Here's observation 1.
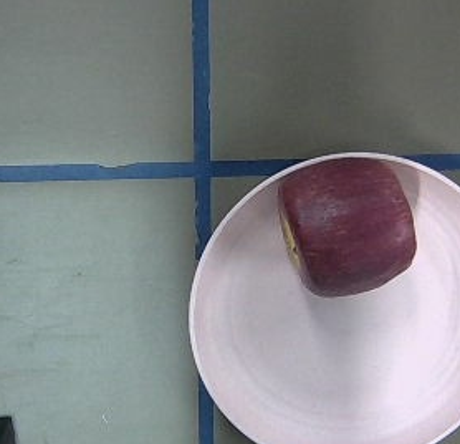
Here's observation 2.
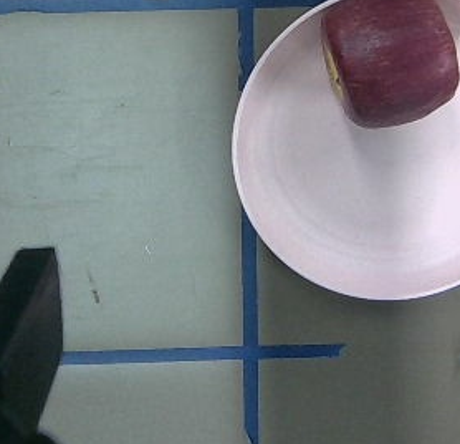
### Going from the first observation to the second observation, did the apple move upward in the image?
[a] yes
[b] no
a

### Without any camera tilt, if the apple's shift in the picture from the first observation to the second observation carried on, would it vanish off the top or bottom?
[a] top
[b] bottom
a

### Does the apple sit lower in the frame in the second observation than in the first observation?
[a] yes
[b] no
b

